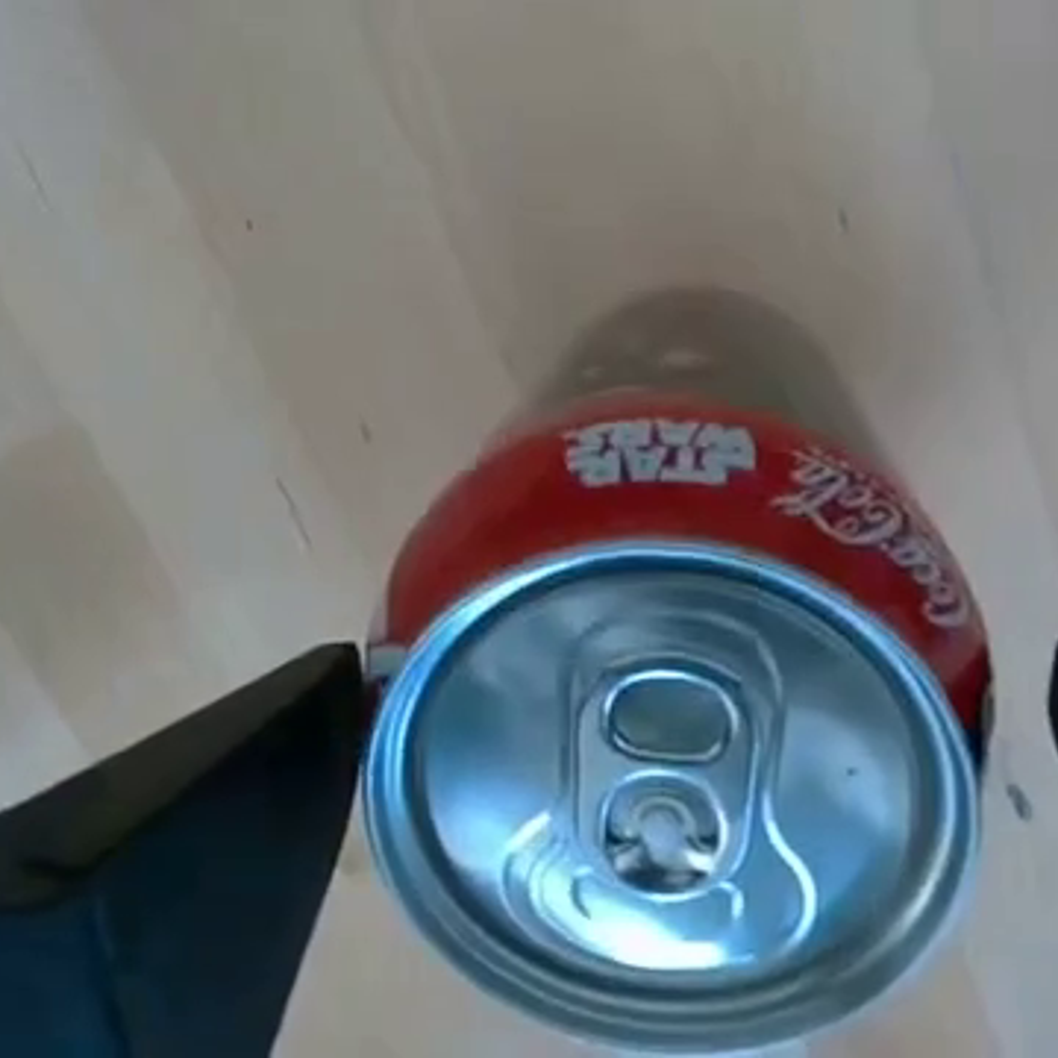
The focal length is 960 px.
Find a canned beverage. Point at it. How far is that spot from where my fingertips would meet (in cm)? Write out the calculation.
Where the fingertips would meet: at (709, 691), depth ≈ 10.9 cm
Canned beverage: at (680, 656), depth ≈ 9.3 cm
Ahead = object depth - fingertip depth = 9.3 - 10.9 = -1.6 cm
Right of the fingertips ≈ -0.4 cm
Down from the fingertips ≈ -0.6 cm
Straight-line distance = √(ahead² + right² + down²) = √((-1.6)² + (-0.4)² + (-0.6)²) = 1.8 cm
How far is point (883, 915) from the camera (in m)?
0.098
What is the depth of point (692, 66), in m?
0.173
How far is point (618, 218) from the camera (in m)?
0.183
